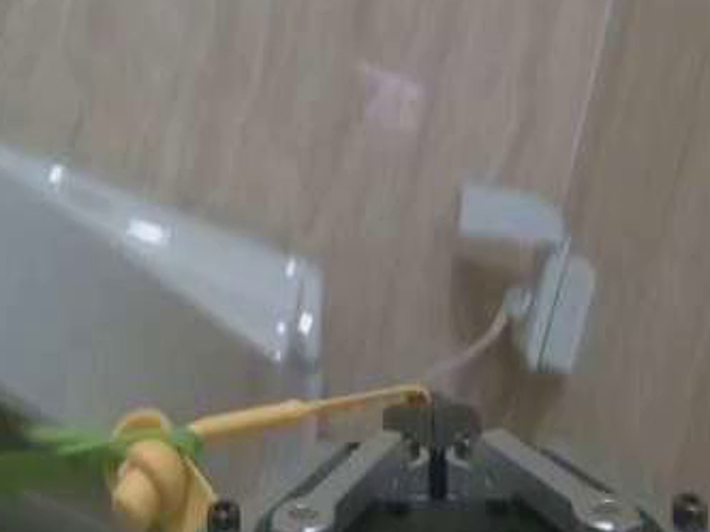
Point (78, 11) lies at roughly 0.754 m from the camera.
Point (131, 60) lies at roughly 0.760 m from the camera.
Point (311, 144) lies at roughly 0.773 m from the camera.
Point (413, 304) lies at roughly 0.795 m from the camera.
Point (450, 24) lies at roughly 0.759 m from the camera.
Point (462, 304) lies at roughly 0.797 m from the camera.
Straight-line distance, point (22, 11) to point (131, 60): 0.118 m.
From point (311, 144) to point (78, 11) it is 0.268 m.
